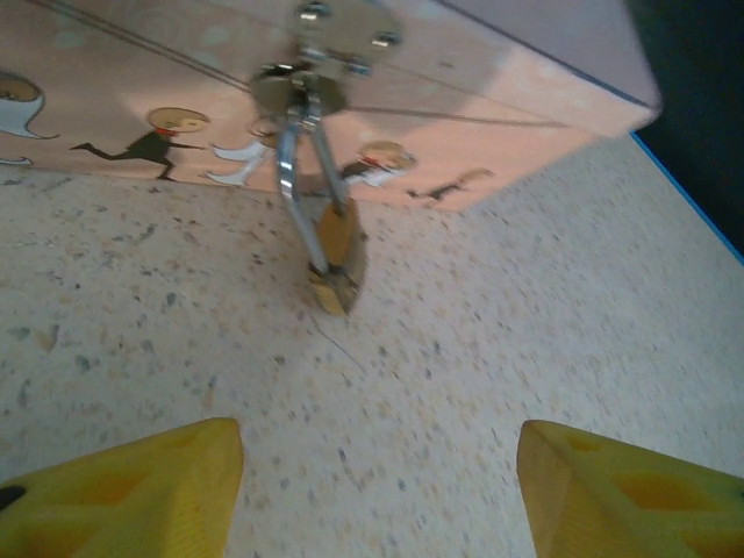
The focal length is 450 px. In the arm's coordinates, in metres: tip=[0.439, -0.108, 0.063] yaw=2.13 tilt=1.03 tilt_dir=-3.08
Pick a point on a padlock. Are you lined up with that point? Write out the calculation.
Padlock: pixel (337, 245)
Spot straight below the gripper: (273, 447)
Error right in the image ≈ 0.004 m
Error up in the image ≈ 0.055 m
Image right, in the arm's axes = (cos(yaw), sin(yaw)) = (cos(2.13), sin(2.13)) = (-0.531, 0.848)
Image up, in the arm's axes = (-sin(yaw), cos(yaw)) = (-0.848, -0.531)
Move = error right × image right + error up × image up = 0.004 × (-0.531, 0.848) + 0.055 × (-0.848, -0.531) = (-0.049, -0.026) m
New position = tip + move = (0.439, -0.108) + (-0.049, -0.026) = (0.390, -0.134) m
Distance to move = √((-0.049)² + (-0.026)²) = 0.055 m
Lined up (within 0.02 m)? 0.055 ≥ 0.02, so no
